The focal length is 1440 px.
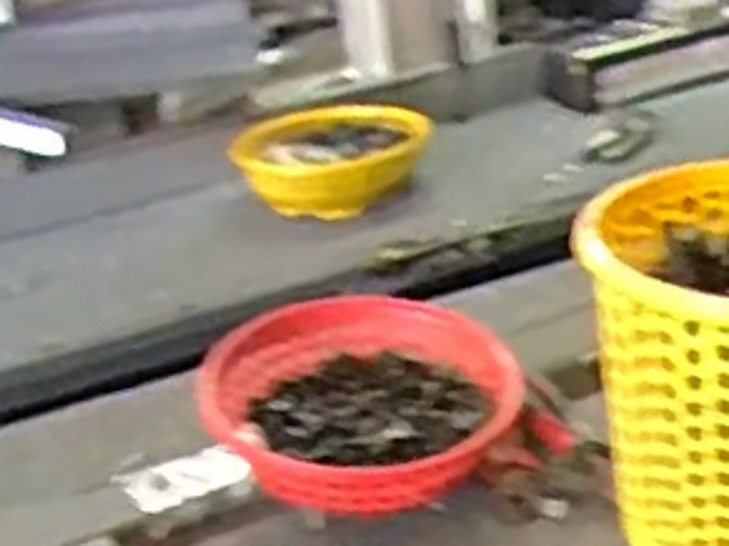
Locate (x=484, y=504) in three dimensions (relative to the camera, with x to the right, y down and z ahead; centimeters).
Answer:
(7.6, 14.7, 90.6)

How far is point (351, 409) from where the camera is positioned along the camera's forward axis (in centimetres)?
94.1

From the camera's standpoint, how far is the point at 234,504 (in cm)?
94.8

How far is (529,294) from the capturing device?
1319mm

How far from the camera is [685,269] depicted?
824 mm

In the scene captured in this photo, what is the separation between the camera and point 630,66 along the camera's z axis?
2233mm

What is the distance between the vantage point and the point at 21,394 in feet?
5.584

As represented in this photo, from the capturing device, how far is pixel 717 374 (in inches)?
27.41

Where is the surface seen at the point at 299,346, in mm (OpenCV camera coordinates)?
(-45, 51, 1000)

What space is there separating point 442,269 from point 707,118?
0.558 meters

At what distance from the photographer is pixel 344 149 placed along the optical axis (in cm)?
201.6

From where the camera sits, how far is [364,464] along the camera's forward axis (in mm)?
899

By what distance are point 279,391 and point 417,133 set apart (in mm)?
1008

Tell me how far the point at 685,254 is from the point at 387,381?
0.230 m

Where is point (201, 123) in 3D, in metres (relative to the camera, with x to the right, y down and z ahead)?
(-0.238, -0.216, 2.137)
